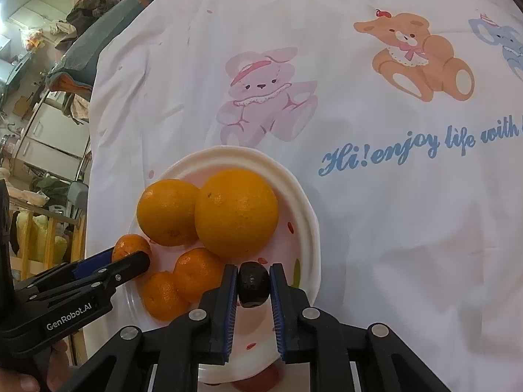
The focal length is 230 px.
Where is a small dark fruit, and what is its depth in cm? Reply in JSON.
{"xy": [253, 284], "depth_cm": 11.0}
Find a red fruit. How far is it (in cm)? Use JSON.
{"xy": [258, 383], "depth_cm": 12.7}
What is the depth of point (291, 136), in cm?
17.6
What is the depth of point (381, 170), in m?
0.132
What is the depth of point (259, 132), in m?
0.195
